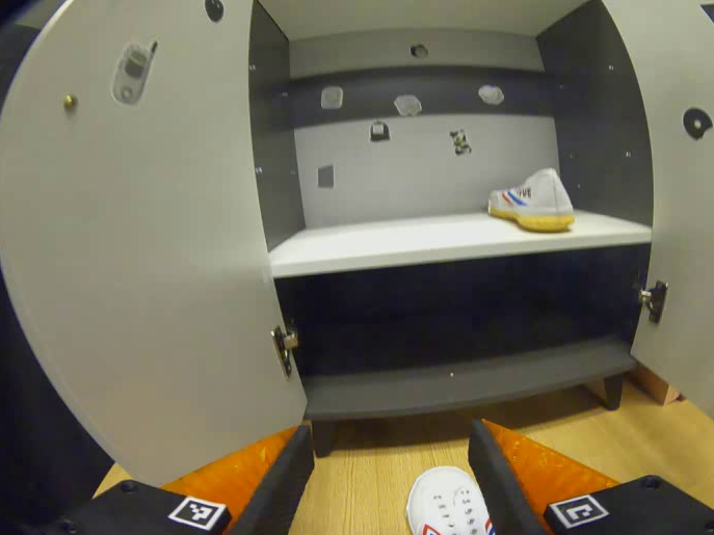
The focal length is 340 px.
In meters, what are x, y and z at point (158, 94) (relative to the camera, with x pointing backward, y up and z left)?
(-0.162, 0.130, 0.134)

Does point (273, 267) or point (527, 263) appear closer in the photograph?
point (273, 267)

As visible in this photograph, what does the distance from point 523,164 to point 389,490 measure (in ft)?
2.334

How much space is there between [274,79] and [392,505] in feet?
2.444

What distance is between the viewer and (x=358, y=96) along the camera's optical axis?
56.9 cm

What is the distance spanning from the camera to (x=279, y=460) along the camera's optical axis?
106 mm

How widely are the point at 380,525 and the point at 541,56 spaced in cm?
99.6

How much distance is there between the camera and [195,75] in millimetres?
199

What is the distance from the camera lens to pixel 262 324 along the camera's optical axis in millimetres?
339

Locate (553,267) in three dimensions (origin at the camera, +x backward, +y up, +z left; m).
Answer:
(-0.632, 0.003, -0.425)

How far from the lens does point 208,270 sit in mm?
245

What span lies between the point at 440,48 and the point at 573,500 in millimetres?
748

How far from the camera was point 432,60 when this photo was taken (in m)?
0.530

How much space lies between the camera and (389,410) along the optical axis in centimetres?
40.1

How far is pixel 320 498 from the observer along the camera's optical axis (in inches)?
14.71

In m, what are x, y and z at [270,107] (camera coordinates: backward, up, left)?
(-0.430, 0.269, 0.133)

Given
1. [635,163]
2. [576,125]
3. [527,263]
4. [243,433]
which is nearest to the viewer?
[243,433]

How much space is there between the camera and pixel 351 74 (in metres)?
0.553

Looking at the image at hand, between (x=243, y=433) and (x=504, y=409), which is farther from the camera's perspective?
(x=504, y=409)

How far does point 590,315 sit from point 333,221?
54.2 centimetres

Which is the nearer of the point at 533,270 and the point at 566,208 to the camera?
the point at 566,208

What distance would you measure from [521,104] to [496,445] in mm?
693

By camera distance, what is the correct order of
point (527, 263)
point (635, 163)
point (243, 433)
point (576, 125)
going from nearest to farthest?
point (243, 433) → point (635, 163) → point (576, 125) → point (527, 263)
